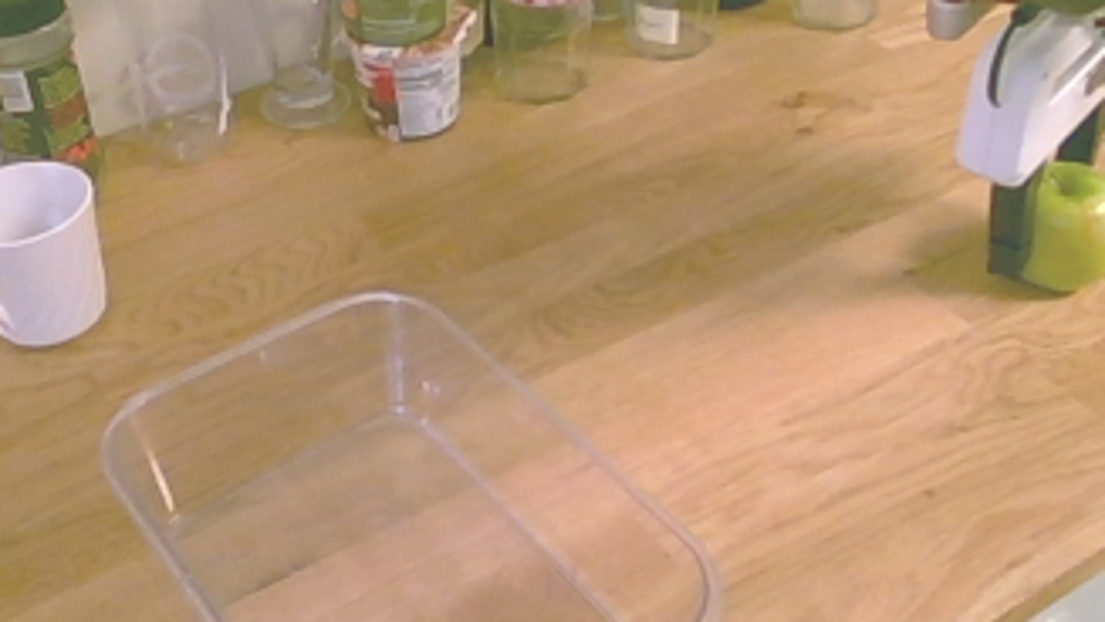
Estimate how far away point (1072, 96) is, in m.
0.695
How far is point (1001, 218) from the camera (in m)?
0.752
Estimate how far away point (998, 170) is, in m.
0.676
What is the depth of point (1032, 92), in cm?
65.1
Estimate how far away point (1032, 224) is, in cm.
74.3
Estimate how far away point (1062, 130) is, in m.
0.701
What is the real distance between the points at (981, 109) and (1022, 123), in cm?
2.1
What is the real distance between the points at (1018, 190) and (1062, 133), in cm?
4.2
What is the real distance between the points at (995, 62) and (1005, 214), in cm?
13.5
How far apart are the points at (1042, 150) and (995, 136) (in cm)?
3.7
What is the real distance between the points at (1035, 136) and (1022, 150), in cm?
1.4
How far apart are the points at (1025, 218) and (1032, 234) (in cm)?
1.5
